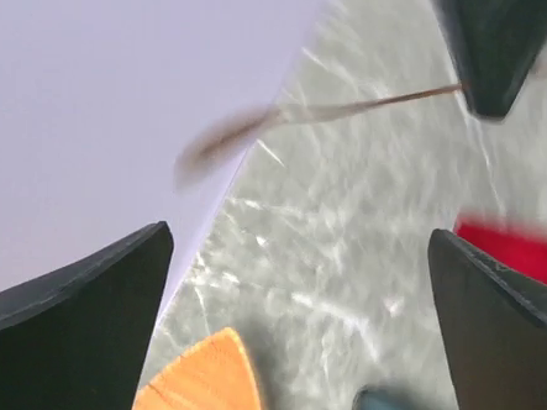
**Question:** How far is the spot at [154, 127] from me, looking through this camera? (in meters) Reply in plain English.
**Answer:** The depth of the spot at [154, 127] is 0.580 m.

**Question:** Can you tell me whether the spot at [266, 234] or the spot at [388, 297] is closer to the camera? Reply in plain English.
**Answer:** Measured from the camera, the closer of the spot at [266, 234] and the spot at [388, 297] is the spot at [388, 297].

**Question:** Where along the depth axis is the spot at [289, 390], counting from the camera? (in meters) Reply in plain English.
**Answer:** In camera coordinates, the spot at [289, 390] has a depth of 0.525 m.

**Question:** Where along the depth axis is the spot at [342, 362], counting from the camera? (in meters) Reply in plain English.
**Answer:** From where the picture was taken, the spot at [342, 362] is about 0.505 m away.

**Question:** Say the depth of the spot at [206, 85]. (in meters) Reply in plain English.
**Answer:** Along the camera's viewing axis, the spot at [206, 85] is 0.615 m out.

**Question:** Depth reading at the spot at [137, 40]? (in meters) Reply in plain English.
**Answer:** The camera sees the spot at [137, 40] at a depth of 0.529 m.

